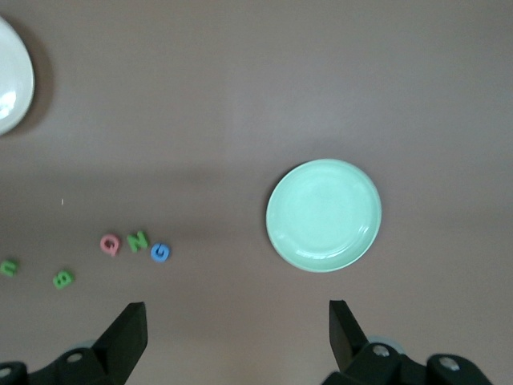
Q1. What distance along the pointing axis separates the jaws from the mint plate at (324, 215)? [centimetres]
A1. 39.1 cm

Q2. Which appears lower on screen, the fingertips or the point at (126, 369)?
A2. The point at (126, 369)

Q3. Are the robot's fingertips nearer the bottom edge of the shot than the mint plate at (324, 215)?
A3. Yes

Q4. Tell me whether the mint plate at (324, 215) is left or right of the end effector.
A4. Right

